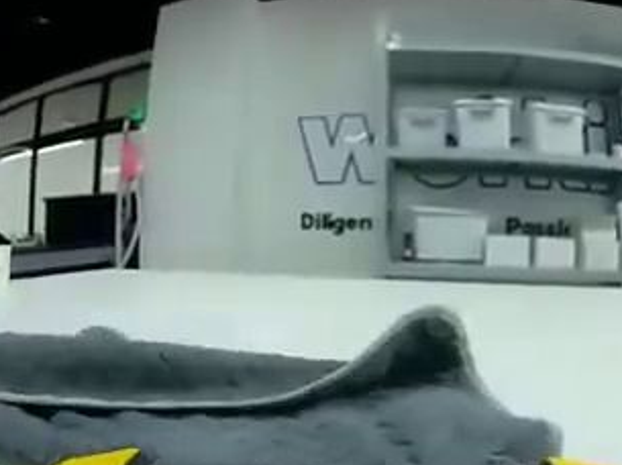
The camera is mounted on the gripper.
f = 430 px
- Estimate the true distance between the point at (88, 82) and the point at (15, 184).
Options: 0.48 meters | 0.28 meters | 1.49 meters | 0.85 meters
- 1.49 meters
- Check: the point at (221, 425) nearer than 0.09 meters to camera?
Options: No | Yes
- No
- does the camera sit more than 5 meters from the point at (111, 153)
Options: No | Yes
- No
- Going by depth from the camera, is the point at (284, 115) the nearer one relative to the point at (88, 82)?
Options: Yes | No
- Yes
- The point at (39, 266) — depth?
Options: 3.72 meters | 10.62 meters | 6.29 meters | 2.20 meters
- 2.20 meters
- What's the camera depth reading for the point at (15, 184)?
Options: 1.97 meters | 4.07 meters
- 4.07 meters
